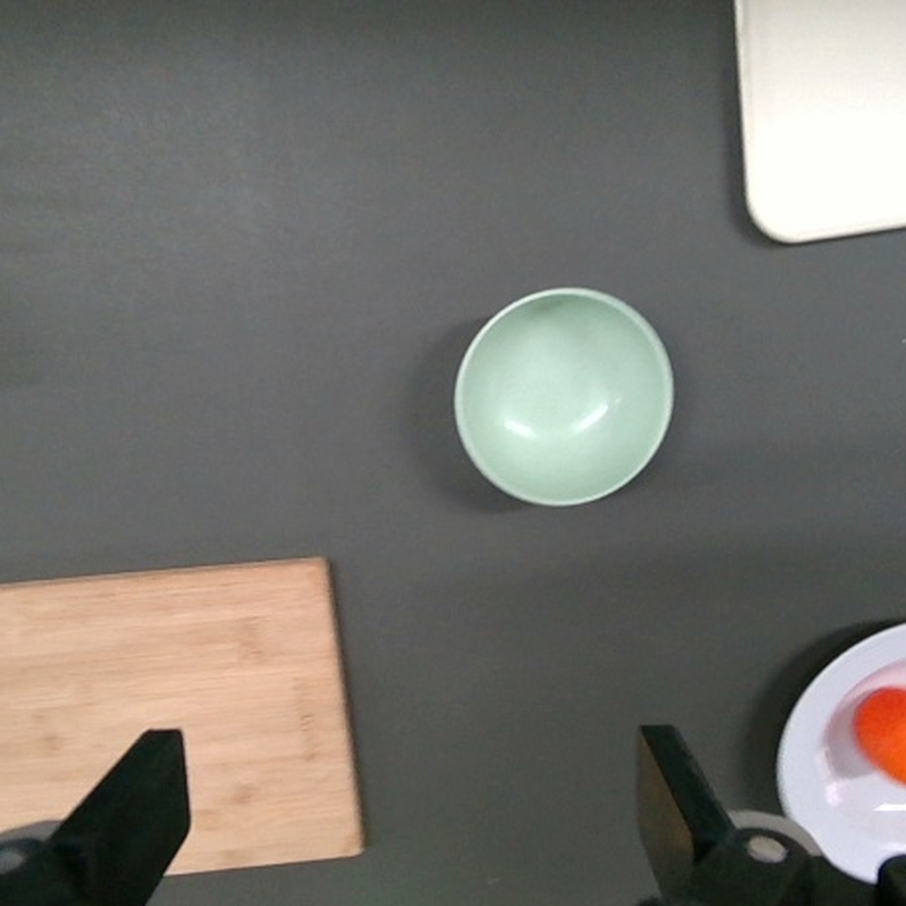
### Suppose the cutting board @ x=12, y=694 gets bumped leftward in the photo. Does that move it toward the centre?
No.

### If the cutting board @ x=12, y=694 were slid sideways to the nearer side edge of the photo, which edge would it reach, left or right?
Left.

